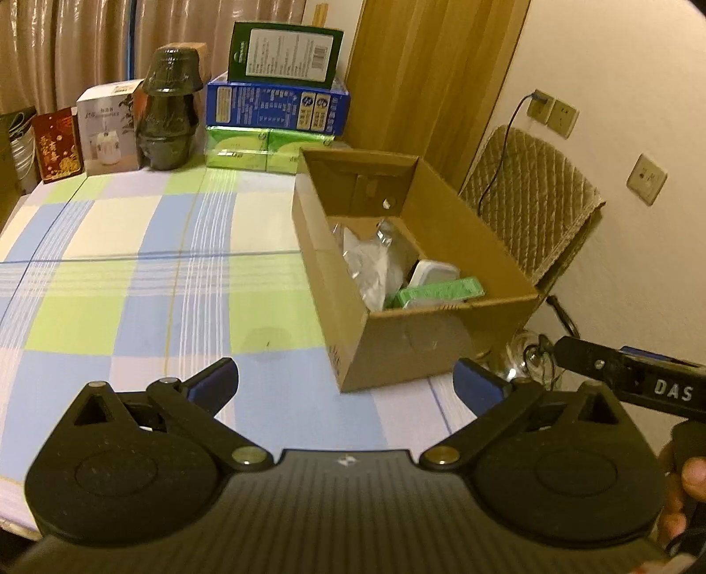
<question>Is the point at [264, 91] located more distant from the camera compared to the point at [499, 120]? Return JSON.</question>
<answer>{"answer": false}</answer>
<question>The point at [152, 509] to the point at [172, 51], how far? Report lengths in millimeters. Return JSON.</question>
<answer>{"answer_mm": 655}</answer>
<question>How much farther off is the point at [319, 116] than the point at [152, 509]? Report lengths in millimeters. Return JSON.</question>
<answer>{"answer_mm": 532}</answer>
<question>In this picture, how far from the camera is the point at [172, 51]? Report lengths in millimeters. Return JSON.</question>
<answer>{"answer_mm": 423}</answer>
